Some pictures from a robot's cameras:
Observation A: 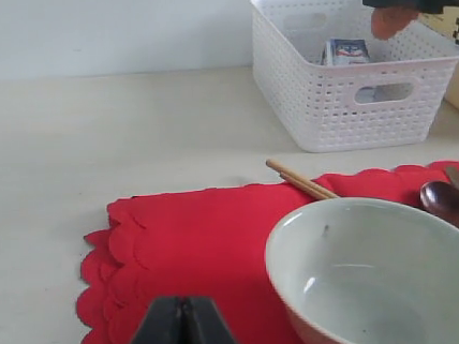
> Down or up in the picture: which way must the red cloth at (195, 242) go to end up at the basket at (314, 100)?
up
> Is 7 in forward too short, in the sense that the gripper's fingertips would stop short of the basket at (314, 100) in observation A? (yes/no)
yes
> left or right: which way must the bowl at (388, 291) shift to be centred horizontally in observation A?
left
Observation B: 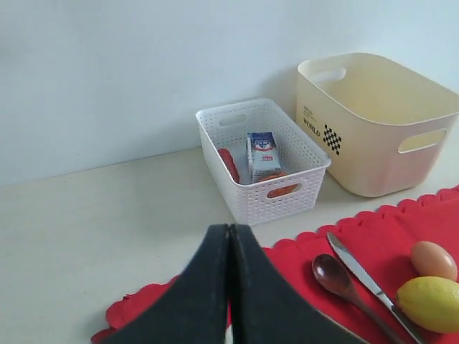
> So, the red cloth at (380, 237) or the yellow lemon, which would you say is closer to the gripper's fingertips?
the yellow lemon
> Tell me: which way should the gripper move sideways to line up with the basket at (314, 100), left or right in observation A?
right
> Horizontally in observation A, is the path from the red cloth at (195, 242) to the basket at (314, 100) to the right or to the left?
right
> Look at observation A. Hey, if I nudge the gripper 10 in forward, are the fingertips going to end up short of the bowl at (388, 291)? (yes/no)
no
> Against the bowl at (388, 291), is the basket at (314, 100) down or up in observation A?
up
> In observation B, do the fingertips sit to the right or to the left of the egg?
left
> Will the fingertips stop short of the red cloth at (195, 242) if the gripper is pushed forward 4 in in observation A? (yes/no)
yes
